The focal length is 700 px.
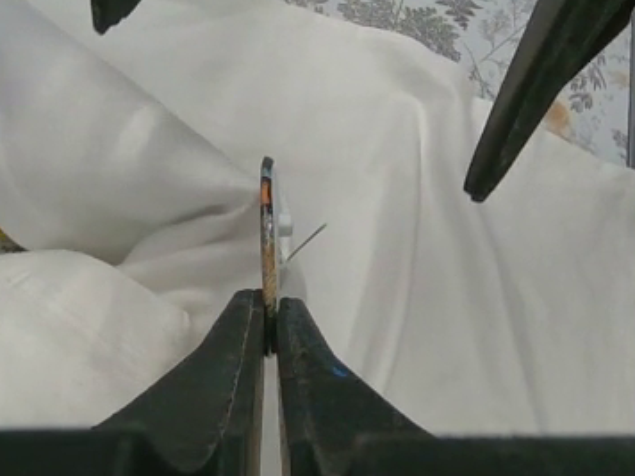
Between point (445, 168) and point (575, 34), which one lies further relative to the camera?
point (445, 168)

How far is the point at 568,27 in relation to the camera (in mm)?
137

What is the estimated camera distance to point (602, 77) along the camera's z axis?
0.601 m

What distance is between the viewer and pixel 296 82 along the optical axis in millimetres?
454

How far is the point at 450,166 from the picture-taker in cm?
47.5

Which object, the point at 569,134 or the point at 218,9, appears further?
the point at 569,134

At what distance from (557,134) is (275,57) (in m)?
0.230

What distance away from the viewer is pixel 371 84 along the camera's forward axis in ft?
1.581

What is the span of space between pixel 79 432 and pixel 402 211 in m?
0.412

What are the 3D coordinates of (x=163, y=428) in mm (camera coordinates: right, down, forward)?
(-17, 21, 77)

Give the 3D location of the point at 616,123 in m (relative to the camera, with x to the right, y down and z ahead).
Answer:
(0.242, -0.093, 0.579)

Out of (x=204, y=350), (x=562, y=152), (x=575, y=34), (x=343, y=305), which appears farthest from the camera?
(x=562, y=152)

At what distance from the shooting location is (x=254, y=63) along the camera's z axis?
44.7 cm

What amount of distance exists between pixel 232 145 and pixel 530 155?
228 millimetres

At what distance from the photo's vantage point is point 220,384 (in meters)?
0.093

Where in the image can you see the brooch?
(270, 218)

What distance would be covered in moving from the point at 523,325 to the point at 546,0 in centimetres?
30.9

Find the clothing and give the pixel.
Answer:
(434, 202)

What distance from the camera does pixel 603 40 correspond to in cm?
15.4
